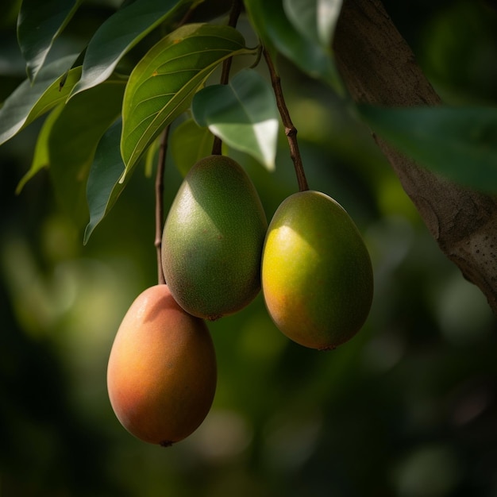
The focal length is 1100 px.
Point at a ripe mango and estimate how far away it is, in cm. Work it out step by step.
Location: (214, 240)
Edge pixels: (209, 319), (219, 156)
Span in the image = sqrt((219 - 209)^2 + (319 - 156)^2) = 163 px
Physical span: about 10.4 cm
Depth = focal length * physical span / span in the image = 1100 * 10.4 / 163 = 70.2 cm
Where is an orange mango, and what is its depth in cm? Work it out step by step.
Location: (161, 369)
Edge pixels: (158, 285), (164, 445)
Span in the image = sqrt((164 - 158)^2 + (445 - 285)^2) = 160 px
Physical span: about 10.6 cm
Depth = focal length * physical span / span in the image = 1100 * 10.6 / 160 = 72.9 cm
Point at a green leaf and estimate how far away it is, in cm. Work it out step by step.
Location: (171, 81)
Edge pixels: (121, 152), (219, 25)
Span in the image = sqrt((219 - 121)^2 + (152 - 25)^2) = 160 px
Physical span: about 9.9 cm
Depth = focal length * physical span / span in the image = 1100 * 9.9 / 160 = 68.1 cm
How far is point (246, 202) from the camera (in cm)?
70.5
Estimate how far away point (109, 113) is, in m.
0.85
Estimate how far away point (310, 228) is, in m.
0.66
